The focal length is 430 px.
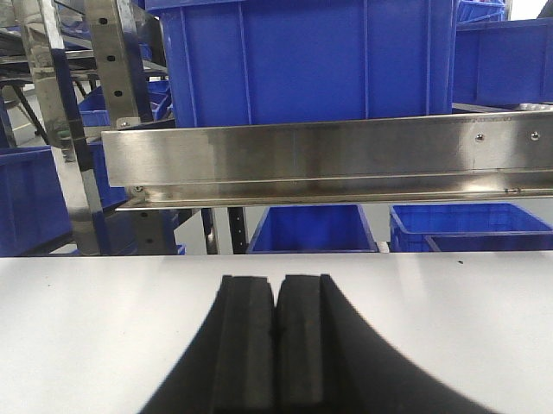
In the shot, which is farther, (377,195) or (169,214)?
(169,214)

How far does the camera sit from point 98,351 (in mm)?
417

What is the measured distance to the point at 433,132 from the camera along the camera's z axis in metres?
0.478

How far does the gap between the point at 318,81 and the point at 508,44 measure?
24.55 inches

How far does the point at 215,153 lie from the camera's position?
1.682 feet

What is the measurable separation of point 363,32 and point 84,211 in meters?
0.490

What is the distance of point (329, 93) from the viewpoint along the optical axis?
49.5cm

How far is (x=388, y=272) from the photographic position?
0.506 metres

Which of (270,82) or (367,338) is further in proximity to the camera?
(270,82)

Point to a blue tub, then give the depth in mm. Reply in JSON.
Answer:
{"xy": [301, 59], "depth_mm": 488}

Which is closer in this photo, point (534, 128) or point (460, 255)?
point (534, 128)

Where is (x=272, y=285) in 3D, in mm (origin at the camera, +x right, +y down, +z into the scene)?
(-4, 107, 501)

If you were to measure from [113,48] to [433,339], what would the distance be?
544 millimetres

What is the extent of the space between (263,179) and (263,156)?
2.9 cm

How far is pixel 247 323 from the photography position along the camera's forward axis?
9.0cm

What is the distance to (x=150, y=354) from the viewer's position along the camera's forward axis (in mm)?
406

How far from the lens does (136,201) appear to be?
56.1cm

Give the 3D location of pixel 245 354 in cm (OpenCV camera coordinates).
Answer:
(-0.6, 3.0, 8.1)

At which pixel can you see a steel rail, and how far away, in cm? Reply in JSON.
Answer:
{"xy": [327, 159], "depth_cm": 49.9}
